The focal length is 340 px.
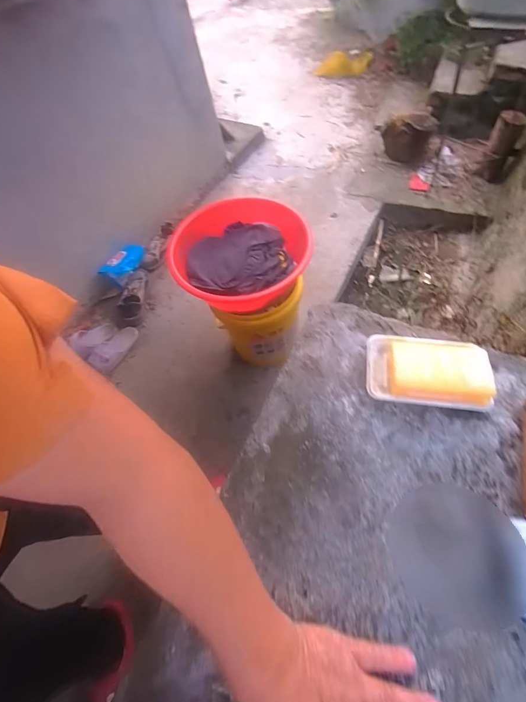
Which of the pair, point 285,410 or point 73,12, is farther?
point 73,12

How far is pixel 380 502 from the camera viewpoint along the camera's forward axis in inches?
15.29

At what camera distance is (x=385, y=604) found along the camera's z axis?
0.353 meters

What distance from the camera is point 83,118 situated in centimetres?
115.5

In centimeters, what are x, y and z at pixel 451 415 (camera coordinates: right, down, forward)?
(23.2, 7.4, 41.1)

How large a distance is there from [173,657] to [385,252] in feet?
5.396

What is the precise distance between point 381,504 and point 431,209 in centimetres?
165.2

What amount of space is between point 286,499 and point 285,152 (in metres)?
2.070

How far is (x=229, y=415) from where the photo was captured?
123.2cm

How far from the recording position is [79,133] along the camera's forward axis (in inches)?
46.35

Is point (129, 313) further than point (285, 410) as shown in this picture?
Yes

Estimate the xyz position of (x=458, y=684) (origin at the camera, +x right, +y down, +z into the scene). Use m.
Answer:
(0.171, 0.280, 0.328)

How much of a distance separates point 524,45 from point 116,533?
7.627 ft

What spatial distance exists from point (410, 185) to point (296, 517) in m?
1.807

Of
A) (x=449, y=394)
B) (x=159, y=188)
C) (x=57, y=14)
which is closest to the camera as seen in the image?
(x=449, y=394)

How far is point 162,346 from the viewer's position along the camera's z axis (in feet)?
4.670

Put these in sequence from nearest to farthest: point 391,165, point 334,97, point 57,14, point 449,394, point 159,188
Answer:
point 449,394 → point 57,14 → point 159,188 → point 391,165 → point 334,97

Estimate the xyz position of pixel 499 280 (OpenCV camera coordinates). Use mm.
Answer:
(875, -266, 1145)

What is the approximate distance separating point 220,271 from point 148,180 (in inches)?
33.01

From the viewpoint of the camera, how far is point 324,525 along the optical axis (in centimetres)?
38.7

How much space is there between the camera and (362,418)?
1.402 feet

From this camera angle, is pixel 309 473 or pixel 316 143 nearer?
pixel 309 473

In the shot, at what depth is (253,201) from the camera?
1.014 metres
